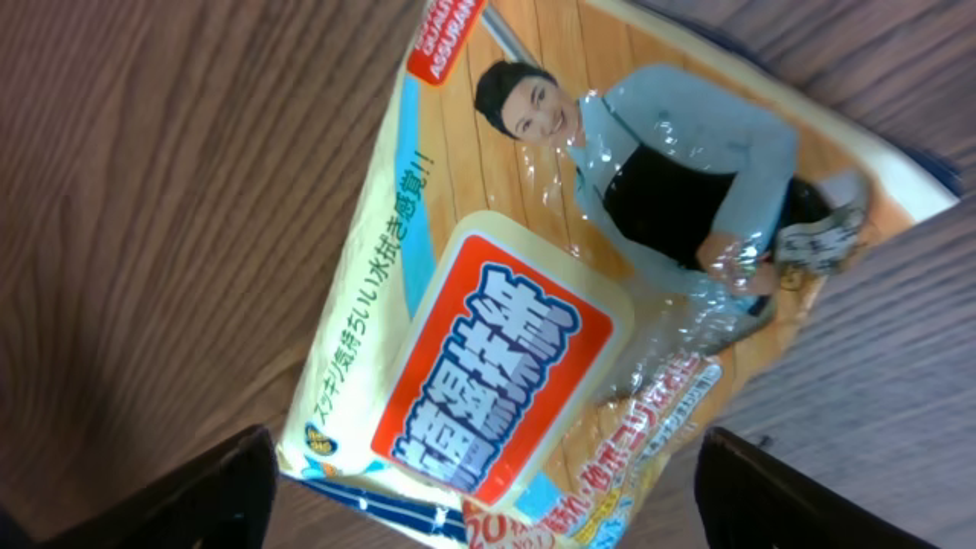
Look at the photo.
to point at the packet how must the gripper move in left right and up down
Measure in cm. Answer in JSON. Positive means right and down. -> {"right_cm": 3.3, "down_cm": -3.8}
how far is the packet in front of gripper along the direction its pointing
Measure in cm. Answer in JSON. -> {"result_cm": 4.2}
